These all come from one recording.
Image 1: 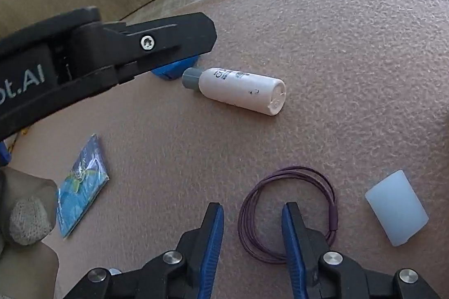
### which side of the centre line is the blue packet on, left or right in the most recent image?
left

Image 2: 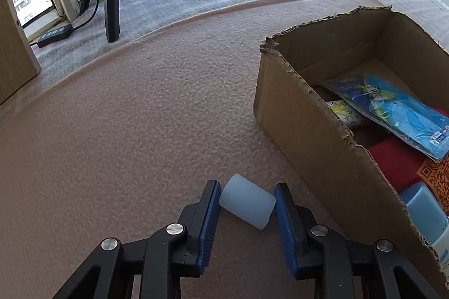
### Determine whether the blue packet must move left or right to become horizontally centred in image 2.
left

